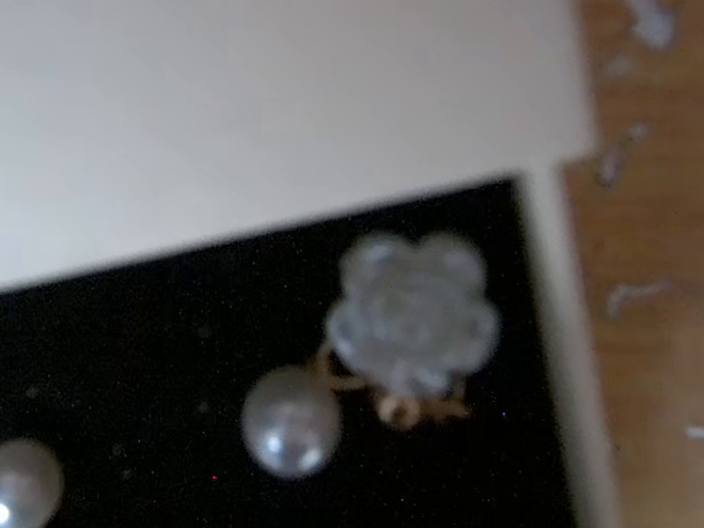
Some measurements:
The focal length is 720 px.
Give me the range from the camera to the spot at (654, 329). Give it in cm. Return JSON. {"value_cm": 8.1}
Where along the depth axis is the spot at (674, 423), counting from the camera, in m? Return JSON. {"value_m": 0.084}
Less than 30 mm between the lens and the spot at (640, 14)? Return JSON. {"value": false}
